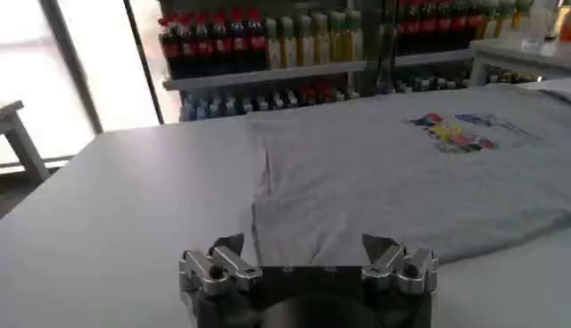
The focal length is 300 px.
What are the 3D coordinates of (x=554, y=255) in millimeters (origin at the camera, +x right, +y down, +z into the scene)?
(221, 72, 241)

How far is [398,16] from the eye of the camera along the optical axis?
115.3 cm

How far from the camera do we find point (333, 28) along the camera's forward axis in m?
1.263

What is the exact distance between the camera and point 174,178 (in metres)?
0.391

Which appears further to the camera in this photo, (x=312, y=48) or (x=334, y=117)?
(x=312, y=48)

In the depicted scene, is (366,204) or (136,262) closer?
(136,262)

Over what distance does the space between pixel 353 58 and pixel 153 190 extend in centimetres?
116.6

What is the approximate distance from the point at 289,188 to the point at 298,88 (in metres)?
1.200

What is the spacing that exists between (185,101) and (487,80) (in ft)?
4.963

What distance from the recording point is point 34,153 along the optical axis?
3.109 ft

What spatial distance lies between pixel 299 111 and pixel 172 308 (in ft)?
1.425

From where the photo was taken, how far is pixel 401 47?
1332 millimetres

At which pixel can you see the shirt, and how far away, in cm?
(401, 168), 37.1 cm

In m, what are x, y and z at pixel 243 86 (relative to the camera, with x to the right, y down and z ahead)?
(-0.221, -0.417, 1.499)

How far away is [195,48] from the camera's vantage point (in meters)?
1.209

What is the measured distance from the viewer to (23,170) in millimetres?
2040

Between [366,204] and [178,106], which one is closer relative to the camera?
[366,204]

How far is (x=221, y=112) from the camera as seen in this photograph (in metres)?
1.331
